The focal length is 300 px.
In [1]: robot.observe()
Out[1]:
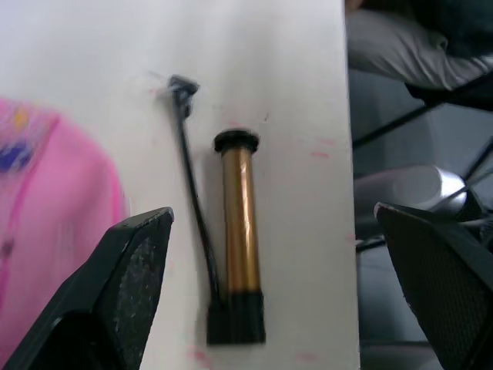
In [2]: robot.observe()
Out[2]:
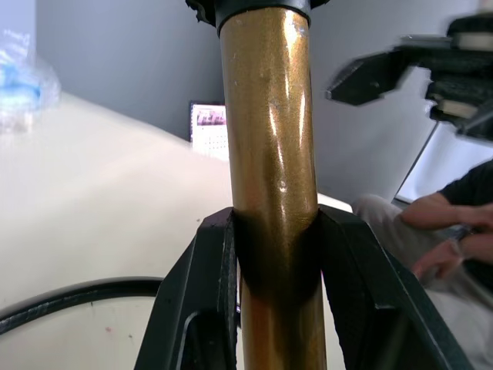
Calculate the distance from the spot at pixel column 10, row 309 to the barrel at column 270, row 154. 0.235 m
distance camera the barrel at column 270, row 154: 0.084 m
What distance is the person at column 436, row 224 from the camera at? 0.905 m
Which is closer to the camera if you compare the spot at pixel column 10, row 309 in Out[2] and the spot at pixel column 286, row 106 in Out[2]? the spot at pixel column 286, row 106 in Out[2]
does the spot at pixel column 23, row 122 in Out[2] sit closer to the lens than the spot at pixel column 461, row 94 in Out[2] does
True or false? false
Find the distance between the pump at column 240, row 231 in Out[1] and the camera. 0.246 m
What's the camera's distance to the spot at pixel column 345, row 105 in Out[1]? 0.370 m
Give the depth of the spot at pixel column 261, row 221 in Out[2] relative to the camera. 0.085 m
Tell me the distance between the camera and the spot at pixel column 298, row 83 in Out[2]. 0.086 m
